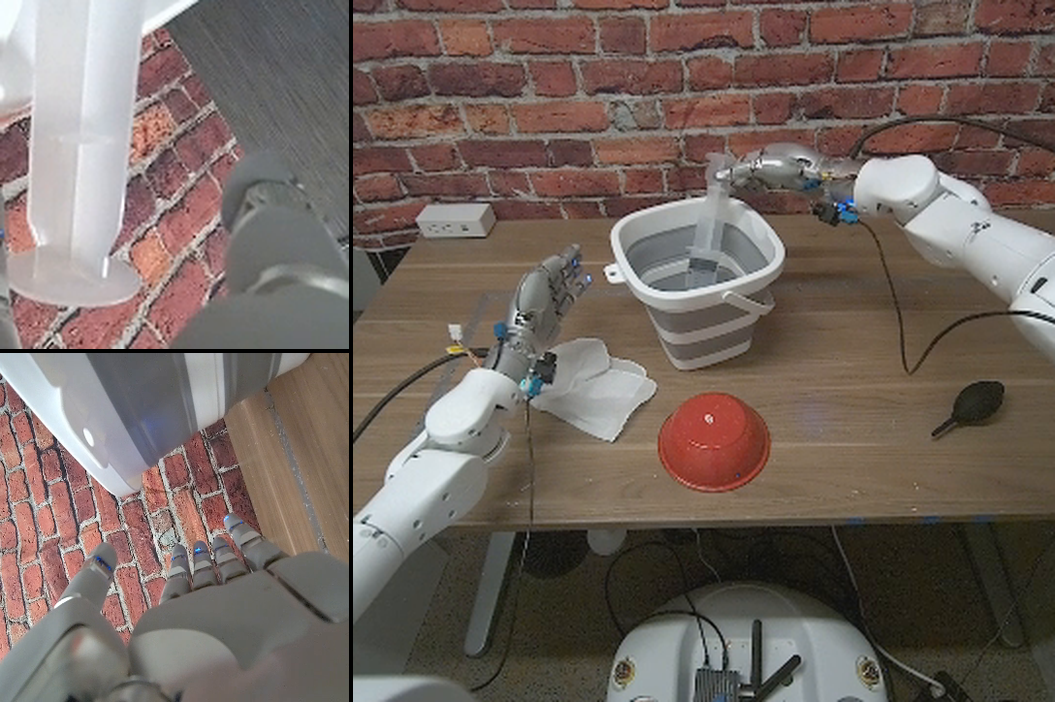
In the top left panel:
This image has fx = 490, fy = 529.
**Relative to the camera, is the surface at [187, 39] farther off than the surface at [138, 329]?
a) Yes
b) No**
a

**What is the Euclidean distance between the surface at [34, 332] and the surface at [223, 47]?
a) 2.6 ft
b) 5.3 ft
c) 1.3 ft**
b

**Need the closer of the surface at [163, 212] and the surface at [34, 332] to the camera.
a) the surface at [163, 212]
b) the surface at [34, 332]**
b

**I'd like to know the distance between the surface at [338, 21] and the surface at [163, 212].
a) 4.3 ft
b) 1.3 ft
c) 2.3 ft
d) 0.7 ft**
a

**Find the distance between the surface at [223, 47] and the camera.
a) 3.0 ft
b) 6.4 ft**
b

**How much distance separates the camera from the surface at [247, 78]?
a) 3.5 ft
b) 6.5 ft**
b

